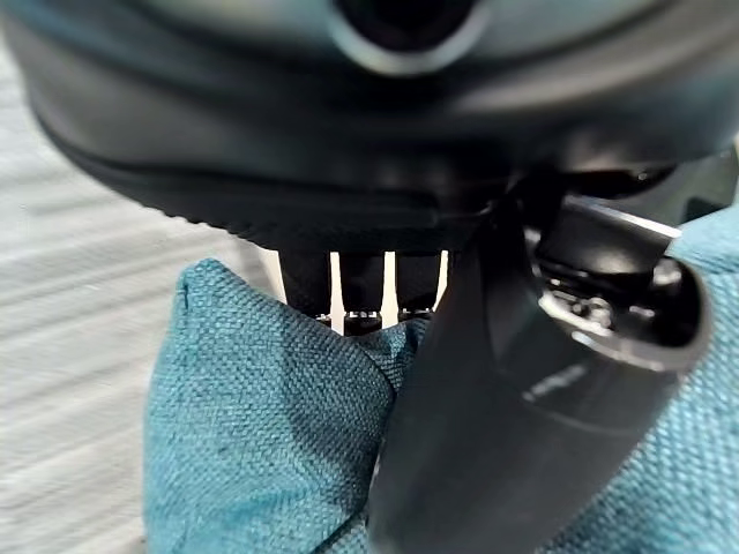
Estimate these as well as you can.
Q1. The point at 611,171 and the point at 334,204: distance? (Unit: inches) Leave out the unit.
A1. 1.9

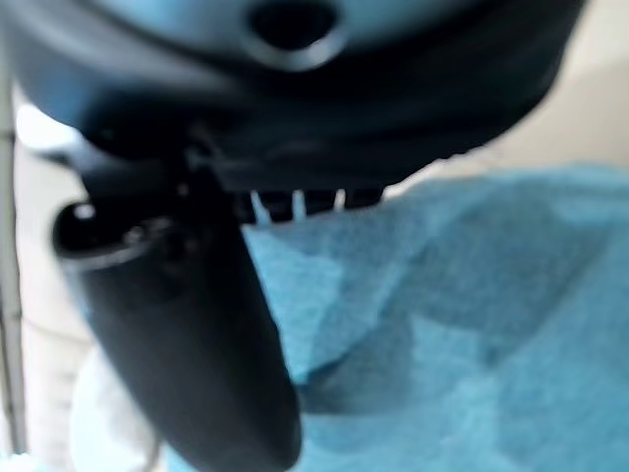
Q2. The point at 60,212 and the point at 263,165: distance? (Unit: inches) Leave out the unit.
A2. 2.5

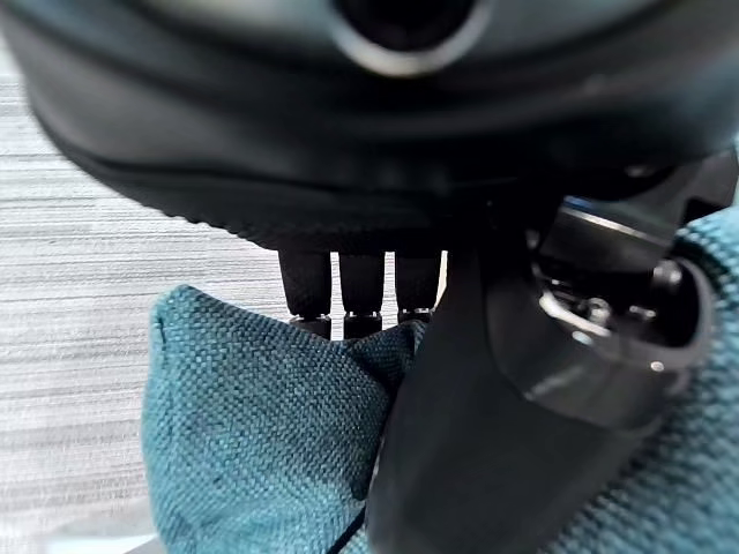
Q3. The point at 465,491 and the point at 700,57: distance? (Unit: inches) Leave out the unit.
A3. 3.0

